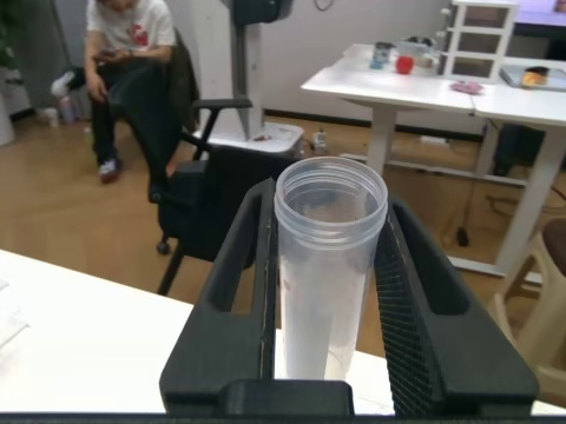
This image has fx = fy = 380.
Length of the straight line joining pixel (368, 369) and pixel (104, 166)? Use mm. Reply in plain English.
distance from pixel (368, 369) to pixel (104, 166) is roughly 2196 millimetres

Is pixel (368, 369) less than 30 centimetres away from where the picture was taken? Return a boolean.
false

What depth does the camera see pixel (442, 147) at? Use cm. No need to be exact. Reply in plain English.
In this image, the depth of pixel (442, 147) is roughly 276 centimetres.

